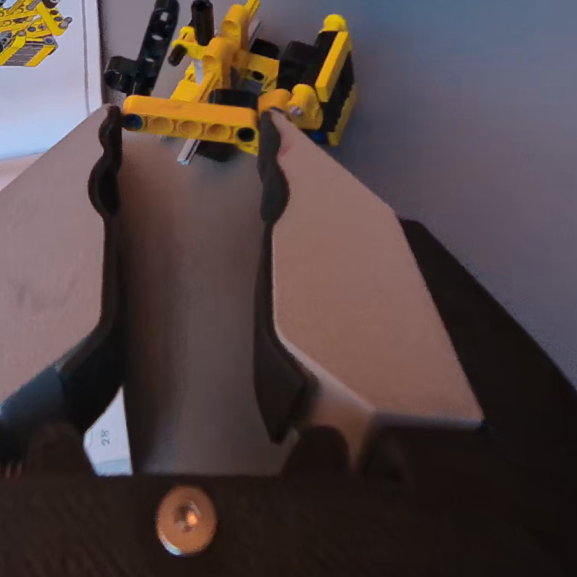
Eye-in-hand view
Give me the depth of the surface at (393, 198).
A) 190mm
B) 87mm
A) 190mm
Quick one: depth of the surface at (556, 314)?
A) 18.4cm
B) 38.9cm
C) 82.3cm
A) 18.4cm
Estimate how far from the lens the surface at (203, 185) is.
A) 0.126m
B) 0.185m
B) 0.185m
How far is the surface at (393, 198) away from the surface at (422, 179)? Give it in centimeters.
1.4cm
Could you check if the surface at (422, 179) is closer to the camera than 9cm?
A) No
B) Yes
A) No
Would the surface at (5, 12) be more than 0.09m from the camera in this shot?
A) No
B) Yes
B) Yes
